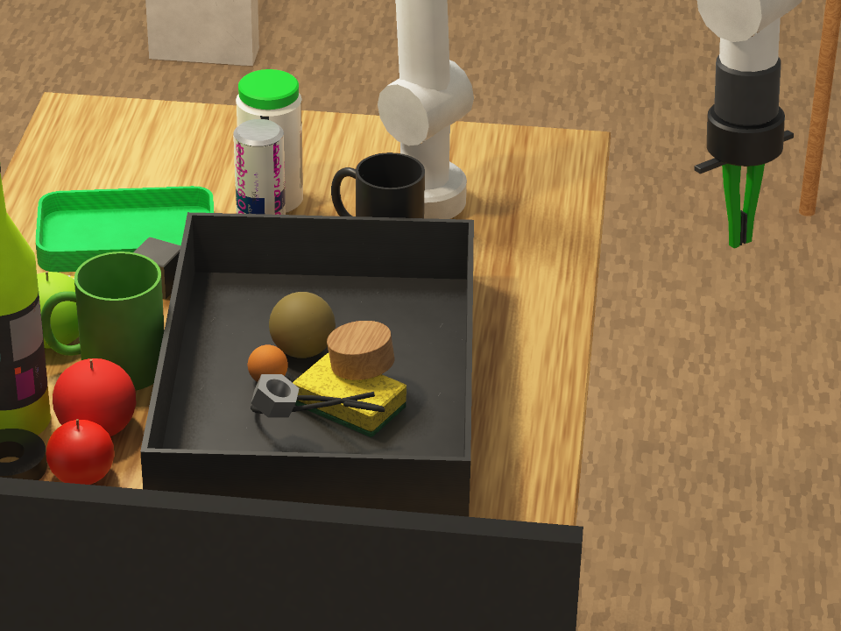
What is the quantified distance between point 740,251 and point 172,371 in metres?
1.85

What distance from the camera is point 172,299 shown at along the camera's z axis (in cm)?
231.8

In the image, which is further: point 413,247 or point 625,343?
point 625,343

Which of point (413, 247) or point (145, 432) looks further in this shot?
point (413, 247)

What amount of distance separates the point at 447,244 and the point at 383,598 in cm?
71.6

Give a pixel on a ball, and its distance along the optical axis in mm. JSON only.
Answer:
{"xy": [267, 362], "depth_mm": 2300}

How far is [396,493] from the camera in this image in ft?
7.03

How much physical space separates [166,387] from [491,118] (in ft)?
7.01

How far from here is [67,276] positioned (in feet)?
7.75

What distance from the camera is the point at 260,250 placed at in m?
2.47

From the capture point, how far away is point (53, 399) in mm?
2232

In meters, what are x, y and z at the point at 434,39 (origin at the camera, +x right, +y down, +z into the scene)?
(0.014, -0.290, 2.464)

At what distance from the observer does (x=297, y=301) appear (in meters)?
2.33

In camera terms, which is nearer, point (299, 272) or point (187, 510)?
point (187, 510)

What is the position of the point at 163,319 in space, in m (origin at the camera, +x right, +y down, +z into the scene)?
(-0.255, 0.004, 2.316)

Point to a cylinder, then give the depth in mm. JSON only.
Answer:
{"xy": [360, 350], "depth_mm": 2266}

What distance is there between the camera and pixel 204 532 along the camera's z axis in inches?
70.34

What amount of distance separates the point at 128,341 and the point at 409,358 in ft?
0.94

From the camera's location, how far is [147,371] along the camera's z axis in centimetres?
231.4
